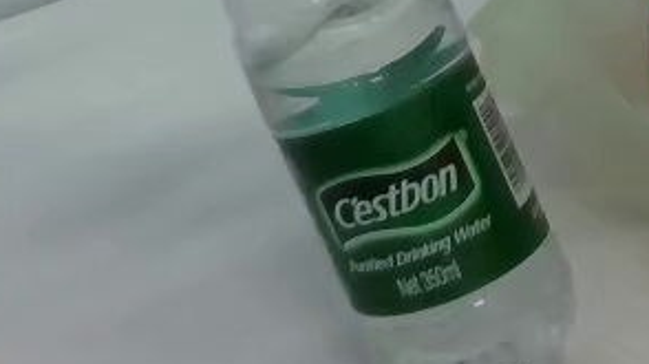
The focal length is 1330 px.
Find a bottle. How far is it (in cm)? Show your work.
Pixel: (371, 93)
Opposite edges: (270, 127), (468, 44)
Size in the image = √((468 − 270)² + (127 − 44)²) = 215 px
Physical size ≈ 5.9 cm
Distance = focal length × physical size / size in the image = 1330 × 5.9 / 215 = 36.5 cm
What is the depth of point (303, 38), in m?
0.358
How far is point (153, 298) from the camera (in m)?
0.478
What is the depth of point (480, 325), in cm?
36.9
